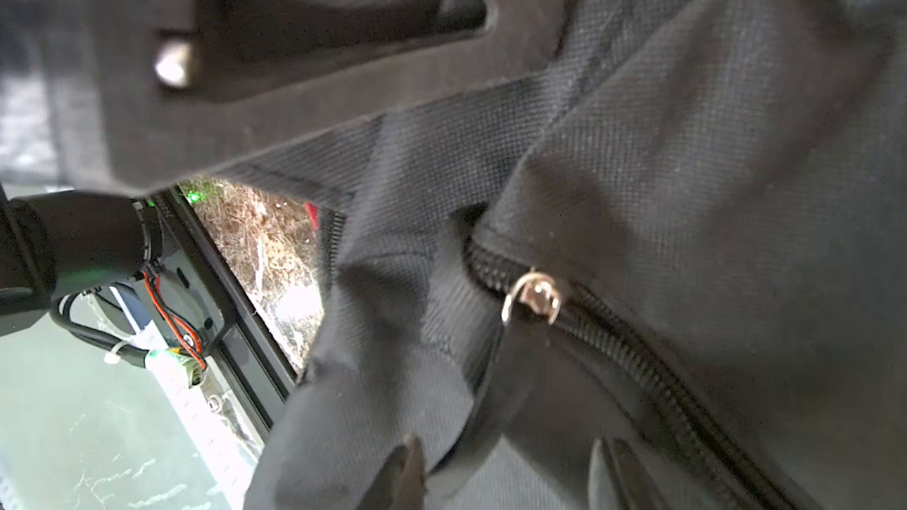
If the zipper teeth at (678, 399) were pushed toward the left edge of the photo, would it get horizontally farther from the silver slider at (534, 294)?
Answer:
No.
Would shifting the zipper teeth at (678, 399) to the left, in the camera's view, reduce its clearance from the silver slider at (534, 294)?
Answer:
Yes.
